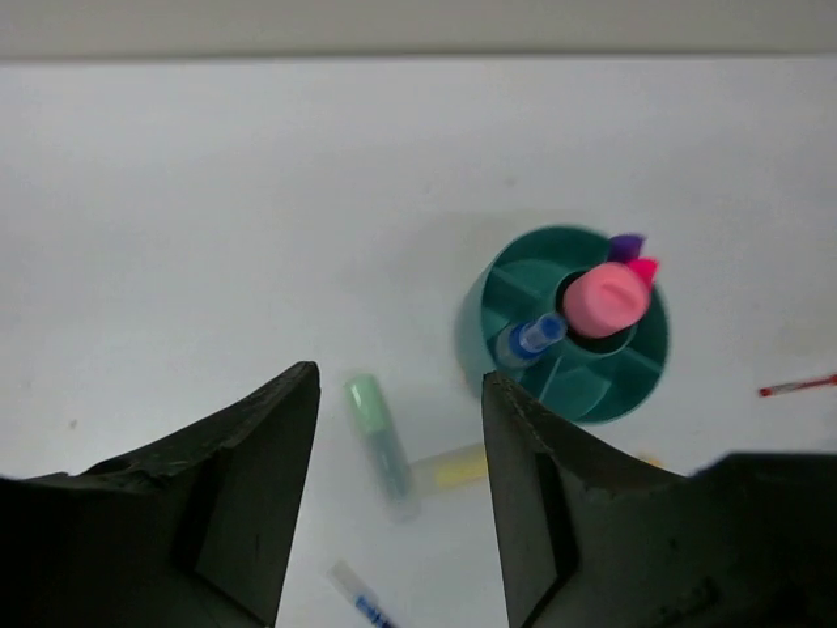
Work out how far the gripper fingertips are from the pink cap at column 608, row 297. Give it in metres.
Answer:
Distance is 0.213 metres.
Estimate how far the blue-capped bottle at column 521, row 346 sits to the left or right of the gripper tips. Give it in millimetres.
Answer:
70 millimetres right, more or less.
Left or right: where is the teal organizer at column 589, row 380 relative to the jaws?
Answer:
Right, no doubt.
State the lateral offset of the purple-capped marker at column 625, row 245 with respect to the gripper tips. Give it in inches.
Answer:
My estimate is 6.2 inches right.
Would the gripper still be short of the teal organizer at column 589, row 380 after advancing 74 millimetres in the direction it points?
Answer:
Yes
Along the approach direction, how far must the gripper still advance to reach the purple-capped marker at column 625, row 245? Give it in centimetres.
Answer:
Around 20.0 centimetres to go.
